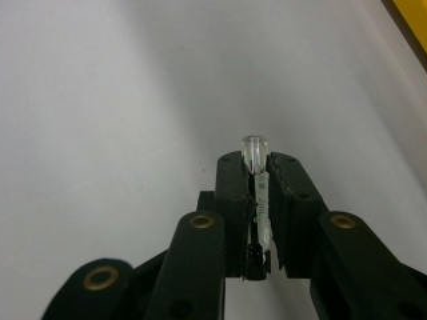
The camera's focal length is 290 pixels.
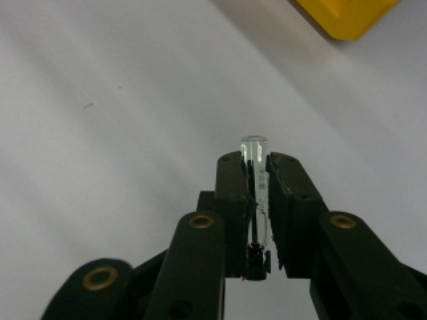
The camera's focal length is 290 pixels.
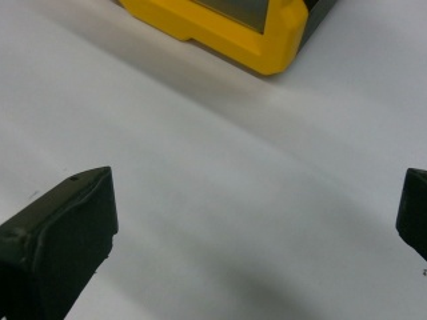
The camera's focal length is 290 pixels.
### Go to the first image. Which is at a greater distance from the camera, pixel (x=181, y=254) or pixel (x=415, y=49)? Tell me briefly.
It would be pixel (x=415, y=49).

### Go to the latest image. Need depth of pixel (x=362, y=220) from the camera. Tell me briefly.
Maybe 15 centimeters.

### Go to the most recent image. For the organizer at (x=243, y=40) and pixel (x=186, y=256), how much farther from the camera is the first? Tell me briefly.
About 3 centimeters.

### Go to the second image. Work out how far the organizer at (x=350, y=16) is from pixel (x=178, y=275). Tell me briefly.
16 centimeters

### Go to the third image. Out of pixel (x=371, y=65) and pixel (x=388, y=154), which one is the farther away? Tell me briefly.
Pixel (x=371, y=65), I'd say.

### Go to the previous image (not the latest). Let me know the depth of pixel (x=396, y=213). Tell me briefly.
It's about 17 centimeters away.

